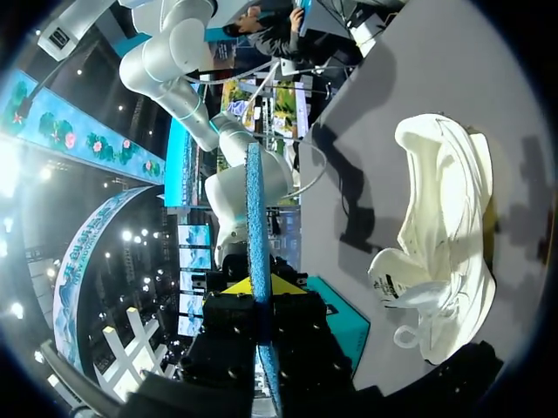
Determine the distance from point column 216, row 301 to point column 403, row 155.
(A) 1.338 m
(B) 0.331 m
(C) 0.666 m
(D) 2.690 m
(B)
Which sits closer to the camera, point column 216, row 301 or point column 124, row 124, in this frame?
(A) point column 124, row 124
(B) point column 216, row 301
(B)
how far away is point column 330, row 97 from the camera in this shot
(A) 1.959 m
(B) 3.187 m
(C) 5.184 m
(D) 1.204 m
(A)
